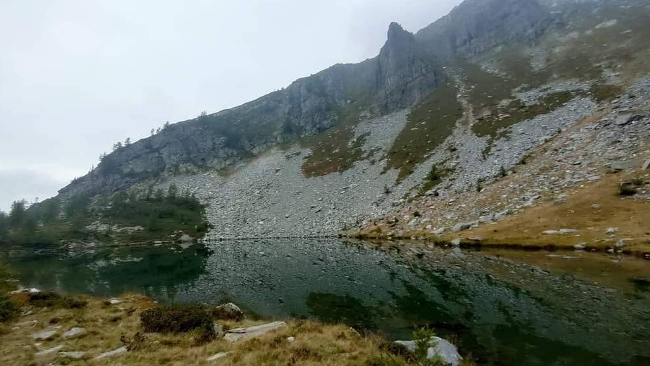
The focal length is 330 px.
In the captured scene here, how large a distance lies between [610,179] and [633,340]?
41205 mm

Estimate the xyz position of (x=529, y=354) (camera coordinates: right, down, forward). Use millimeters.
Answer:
(9127, 7664, 14612)

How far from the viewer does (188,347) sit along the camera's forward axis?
13989mm

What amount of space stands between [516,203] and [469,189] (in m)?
11.5

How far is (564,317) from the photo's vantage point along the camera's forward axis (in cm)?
1894

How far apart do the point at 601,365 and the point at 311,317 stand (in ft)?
48.9

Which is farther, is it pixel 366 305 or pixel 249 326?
pixel 366 305

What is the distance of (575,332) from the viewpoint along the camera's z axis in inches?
659

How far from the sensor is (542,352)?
1467 centimetres

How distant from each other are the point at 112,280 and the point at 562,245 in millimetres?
55717

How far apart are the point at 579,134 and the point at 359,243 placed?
154 feet

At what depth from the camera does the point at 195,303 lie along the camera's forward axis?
27404 mm

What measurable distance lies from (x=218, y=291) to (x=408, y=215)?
4256 centimetres

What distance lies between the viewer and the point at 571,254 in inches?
1396

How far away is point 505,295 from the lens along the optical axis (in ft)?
79.2

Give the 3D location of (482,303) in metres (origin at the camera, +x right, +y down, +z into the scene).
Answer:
(10.88, 8.39, 22.65)

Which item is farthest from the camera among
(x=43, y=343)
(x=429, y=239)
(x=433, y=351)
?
(x=429, y=239)

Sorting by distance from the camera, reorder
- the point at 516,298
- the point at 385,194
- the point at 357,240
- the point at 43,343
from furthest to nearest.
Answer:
the point at 385,194, the point at 357,240, the point at 516,298, the point at 43,343

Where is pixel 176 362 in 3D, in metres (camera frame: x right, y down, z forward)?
(-5.60, 6.80, 12.15)

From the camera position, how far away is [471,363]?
13.0 meters

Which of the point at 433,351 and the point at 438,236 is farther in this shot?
the point at 438,236

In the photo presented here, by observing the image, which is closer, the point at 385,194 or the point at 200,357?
the point at 200,357

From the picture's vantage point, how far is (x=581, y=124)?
66.9 meters
